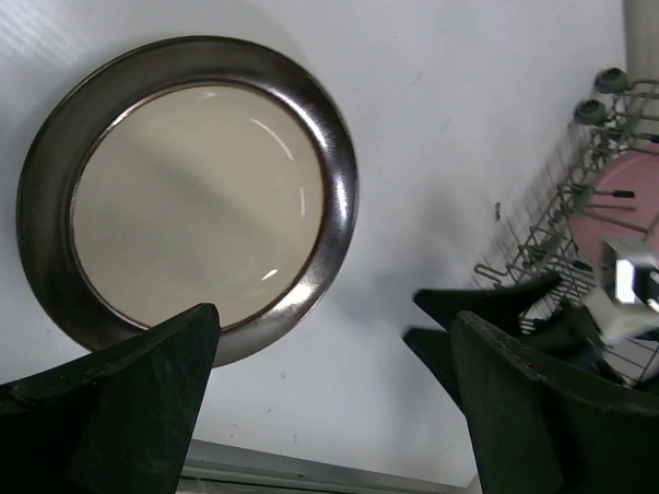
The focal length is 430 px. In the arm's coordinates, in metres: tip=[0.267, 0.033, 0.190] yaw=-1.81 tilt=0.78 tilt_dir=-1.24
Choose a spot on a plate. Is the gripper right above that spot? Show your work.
Plate: pixel (187, 202)
Going straight down, the gripper lands at: (159, 188)
Gap right in the image ≈ 0.017 m
Gap up in the image ≈ -0.013 m
Image right, in the arm's axes = (cos(yaw), sin(yaw)) = (cos(-1.81), sin(-1.81)) = (-0.237, -0.972)
Image up, in the arm's axes = (-sin(yaw), cos(yaw)) = (0.972, -0.237)
Move = gap right × image right + gap up × image up = 0.017 × (-0.237, -0.972) + (-0.013) × (0.972, -0.237) = (-0.017, -0.013) m
Goal = tip + move = (0.267, 0.033) + (-0.017, -0.013) = (0.250, 0.020) m
Length of the move = √((-0.017)² + (-0.013)²) = 0.021 m
Lined up (within 0.02 m)? 0.021 ≥ 0.02, so no
